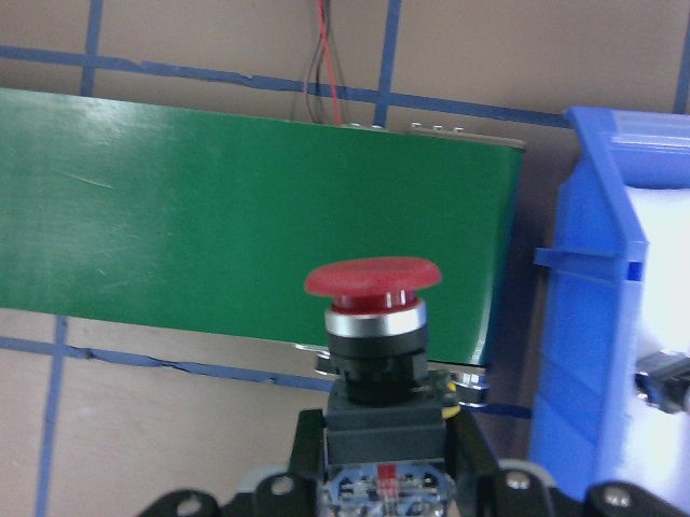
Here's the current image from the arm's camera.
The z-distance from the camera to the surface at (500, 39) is 39.5 centimeters.
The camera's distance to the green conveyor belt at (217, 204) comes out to 34.0 centimeters.
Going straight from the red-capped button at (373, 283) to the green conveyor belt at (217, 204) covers 22.0 centimeters.
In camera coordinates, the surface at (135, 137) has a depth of 33.6 centimeters.
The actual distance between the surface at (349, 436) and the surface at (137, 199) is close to 26.0 centimeters.
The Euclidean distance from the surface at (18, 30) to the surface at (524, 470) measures 47.5 centimeters.
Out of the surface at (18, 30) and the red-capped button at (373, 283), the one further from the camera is the surface at (18, 30).
